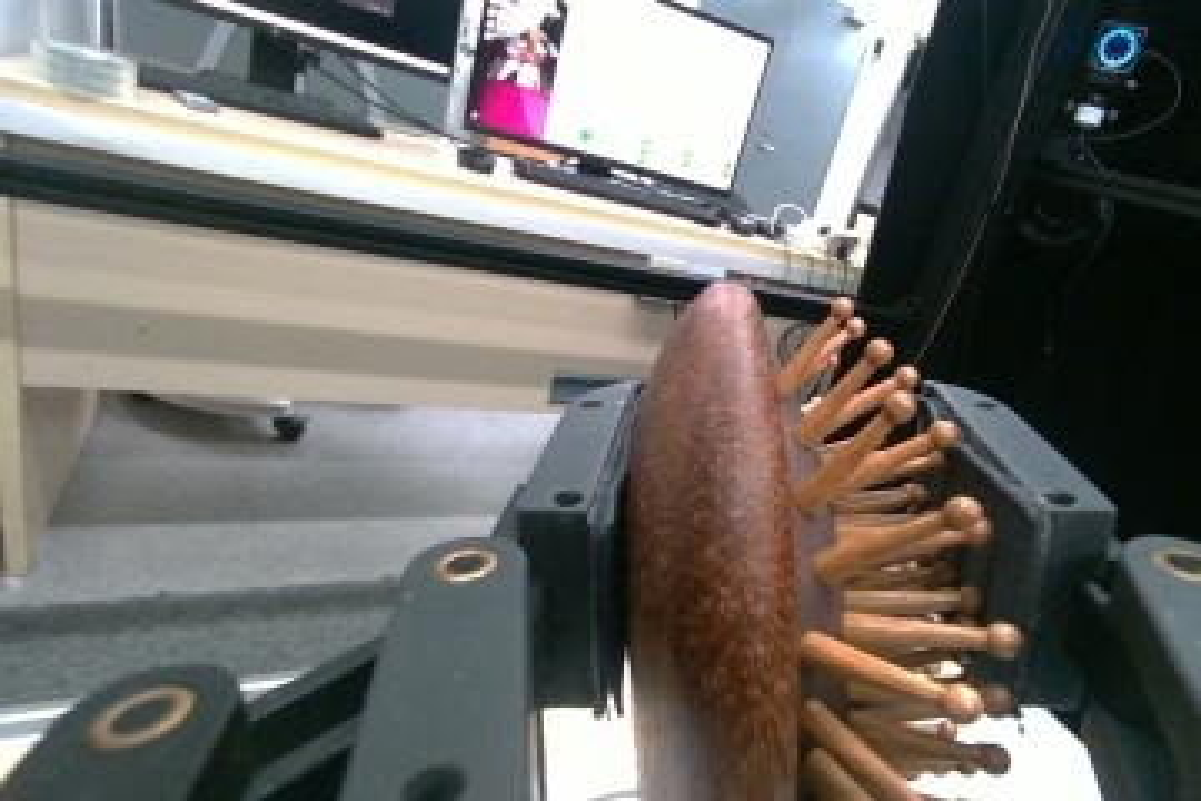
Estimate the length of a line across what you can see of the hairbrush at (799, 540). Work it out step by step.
Real size ≈ 4.5 cm
Edges: (628, 540), (985, 540)
Size in pixels = 985 - 628 = 357 px
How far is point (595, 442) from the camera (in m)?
0.099
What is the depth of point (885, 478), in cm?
11.8
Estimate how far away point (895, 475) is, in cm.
11.9
